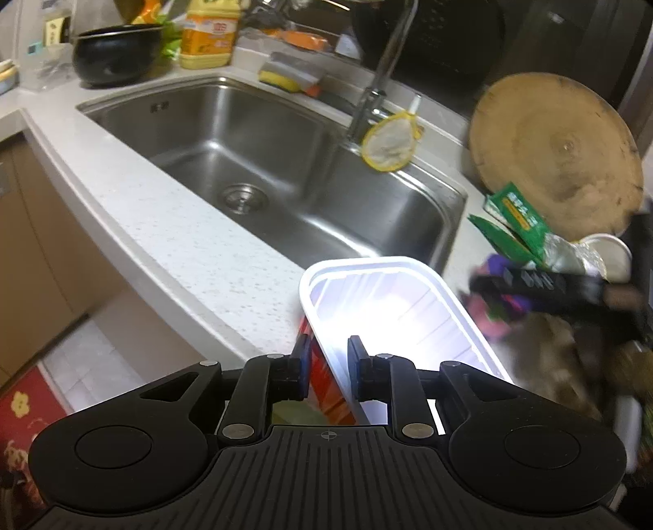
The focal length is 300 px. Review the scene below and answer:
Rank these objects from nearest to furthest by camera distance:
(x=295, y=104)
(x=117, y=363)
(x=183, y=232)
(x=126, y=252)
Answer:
(x=126, y=252) → (x=183, y=232) → (x=295, y=104) → (x=117, y=363)

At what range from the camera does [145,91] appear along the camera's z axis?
0.478m

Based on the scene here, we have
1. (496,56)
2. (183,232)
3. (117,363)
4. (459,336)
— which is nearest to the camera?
(459,336)

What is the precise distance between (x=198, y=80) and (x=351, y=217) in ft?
1.641

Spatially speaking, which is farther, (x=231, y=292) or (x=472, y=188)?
(x=472, y=188)

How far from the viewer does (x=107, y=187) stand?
0.808ft

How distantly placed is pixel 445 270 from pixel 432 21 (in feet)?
1.643

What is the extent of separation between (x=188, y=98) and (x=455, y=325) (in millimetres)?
711

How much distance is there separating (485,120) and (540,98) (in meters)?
0.131

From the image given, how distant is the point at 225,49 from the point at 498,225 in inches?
30.41

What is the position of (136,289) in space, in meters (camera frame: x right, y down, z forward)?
(-0.163, 0.018, 0.223)

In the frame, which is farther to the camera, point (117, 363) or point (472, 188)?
point (117, 363)

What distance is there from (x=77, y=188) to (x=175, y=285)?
7.15 inches

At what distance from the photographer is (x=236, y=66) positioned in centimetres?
67.8

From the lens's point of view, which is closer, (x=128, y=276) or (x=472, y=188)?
(x=128, y=276)

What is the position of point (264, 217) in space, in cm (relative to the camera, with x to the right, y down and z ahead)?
(-13.2, -10.7, 62.3)

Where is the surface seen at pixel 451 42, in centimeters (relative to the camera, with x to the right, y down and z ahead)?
(23.9, -43.8, 43.4)

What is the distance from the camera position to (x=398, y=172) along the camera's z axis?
52.9 centimetres

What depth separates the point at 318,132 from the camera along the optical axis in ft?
1.922

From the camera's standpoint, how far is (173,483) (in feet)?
0.132

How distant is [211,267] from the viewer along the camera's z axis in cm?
22.9

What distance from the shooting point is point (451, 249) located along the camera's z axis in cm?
36.3

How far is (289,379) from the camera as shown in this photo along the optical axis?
95 mm
